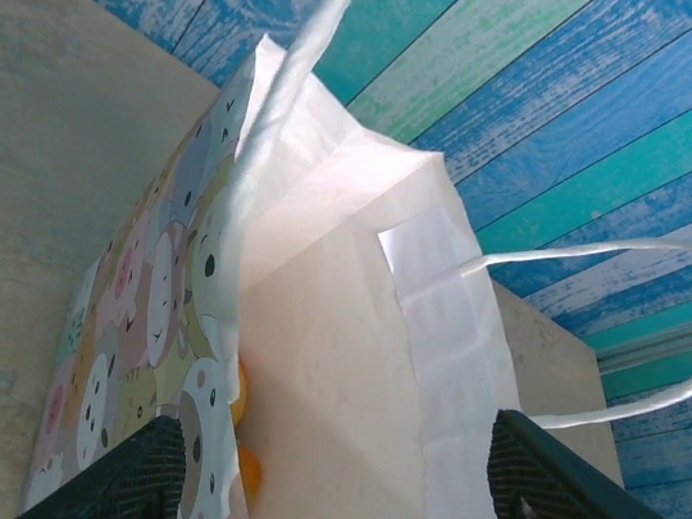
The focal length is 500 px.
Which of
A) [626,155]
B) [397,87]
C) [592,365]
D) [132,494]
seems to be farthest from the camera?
[592,365]

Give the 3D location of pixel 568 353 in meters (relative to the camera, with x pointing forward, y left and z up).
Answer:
(0.884, -0.391, -0.165)

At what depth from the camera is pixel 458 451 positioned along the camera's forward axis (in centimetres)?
21.9

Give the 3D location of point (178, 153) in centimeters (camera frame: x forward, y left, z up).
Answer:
(22.2, 7.5, 4.7)

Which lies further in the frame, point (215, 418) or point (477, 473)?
point (477, 473)

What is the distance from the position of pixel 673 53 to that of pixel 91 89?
58.0 centimetres

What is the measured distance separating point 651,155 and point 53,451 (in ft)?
2.259

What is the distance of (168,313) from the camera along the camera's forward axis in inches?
6.76

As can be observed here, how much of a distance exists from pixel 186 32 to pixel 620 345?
0.921 metres

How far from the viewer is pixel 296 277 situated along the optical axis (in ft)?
1.077

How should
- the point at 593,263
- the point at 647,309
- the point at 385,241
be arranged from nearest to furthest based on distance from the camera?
1. the point at 385,241
2. the point at 593,263
3. the point at 647,309

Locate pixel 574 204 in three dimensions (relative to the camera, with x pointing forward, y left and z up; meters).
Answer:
(0.698, -0.316, 0.076)

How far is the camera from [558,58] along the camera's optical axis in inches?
21.16

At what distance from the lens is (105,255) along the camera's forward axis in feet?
0.995

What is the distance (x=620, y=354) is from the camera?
0.965 m

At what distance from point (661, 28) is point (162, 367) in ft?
1.883

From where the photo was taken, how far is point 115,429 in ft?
0.609

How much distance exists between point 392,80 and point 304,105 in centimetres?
39.1

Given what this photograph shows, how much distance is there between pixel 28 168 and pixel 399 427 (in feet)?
1.120

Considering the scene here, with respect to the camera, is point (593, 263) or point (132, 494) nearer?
point (132, 494)

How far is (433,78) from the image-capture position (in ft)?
1.854

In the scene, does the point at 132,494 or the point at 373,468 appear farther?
the point at 373,468

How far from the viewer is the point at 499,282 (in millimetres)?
841
